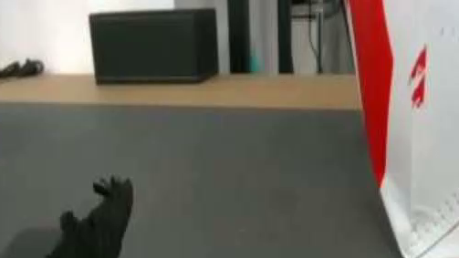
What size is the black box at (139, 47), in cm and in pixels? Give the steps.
Physical span ~ 22.4 cm
Opposite edges: (92, 49), (216, 44)
Apparent span = sqrt((216 - 92)**2 + (49 - 44)**2) = 124 px
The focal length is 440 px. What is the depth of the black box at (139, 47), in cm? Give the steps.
Depth = focal length * physical span / apparent span = 440 * 22.4 / 124 = 79.5 cm
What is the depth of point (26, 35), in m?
0.963
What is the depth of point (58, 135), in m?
0.535
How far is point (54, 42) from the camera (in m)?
0.952
